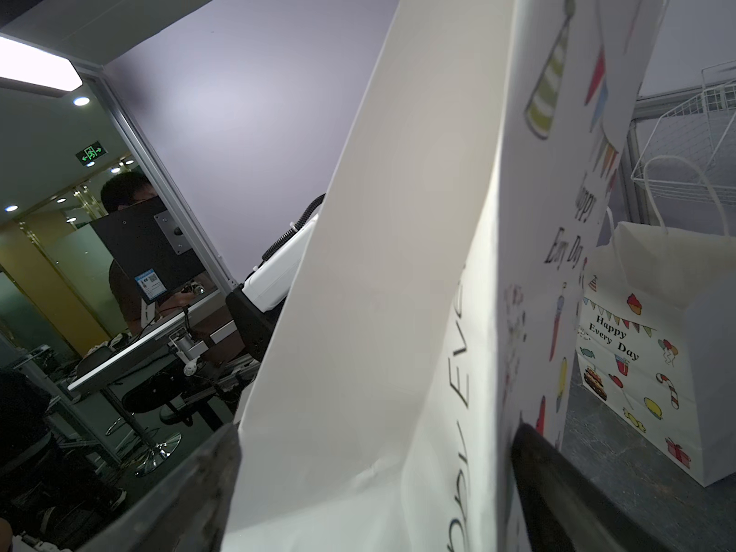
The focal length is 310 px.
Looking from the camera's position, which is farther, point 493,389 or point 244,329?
point 244,329

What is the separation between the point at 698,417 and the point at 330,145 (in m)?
0.74

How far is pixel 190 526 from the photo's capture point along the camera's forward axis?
0.08 meters

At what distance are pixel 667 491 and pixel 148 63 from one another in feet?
3.73

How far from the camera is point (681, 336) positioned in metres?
0.34

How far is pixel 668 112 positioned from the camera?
22.56 inches

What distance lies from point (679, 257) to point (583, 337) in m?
0.17

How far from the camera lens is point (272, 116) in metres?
0.69

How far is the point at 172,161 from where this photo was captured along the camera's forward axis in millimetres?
719

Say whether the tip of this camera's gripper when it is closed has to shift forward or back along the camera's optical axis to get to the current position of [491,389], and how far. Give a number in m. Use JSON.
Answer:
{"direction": "back", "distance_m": 0.018}

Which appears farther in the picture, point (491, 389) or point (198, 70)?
point (198, 70)

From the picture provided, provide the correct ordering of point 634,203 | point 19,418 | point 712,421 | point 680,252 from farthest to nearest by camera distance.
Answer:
point 19,418, point 634,203, point 680,252, point 712,421

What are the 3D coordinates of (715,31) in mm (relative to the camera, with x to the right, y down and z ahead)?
(554, -363, 473)

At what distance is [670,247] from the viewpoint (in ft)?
1.46

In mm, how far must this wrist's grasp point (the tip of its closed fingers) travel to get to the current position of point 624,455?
586

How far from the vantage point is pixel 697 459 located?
39.9cm

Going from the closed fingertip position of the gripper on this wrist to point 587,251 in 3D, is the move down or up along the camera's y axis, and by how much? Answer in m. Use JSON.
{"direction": "up", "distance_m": 0.058}

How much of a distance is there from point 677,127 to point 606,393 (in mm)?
492

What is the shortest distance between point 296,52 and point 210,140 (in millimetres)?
265

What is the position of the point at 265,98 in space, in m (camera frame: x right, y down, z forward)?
(-0.227, -0.368, 0.681)

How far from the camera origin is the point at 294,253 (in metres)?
0.40

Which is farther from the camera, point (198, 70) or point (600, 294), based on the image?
point (198, 70)

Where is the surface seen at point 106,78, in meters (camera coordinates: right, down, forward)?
(-0.551, -0.386, 0.649)

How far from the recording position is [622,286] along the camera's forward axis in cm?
39.5

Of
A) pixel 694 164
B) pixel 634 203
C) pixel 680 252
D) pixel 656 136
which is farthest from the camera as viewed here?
pixel 634 203

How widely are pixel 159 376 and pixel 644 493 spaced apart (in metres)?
1.61

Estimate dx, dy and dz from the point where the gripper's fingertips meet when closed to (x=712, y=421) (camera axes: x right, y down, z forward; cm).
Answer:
(41.8, 11.7, 27.7)
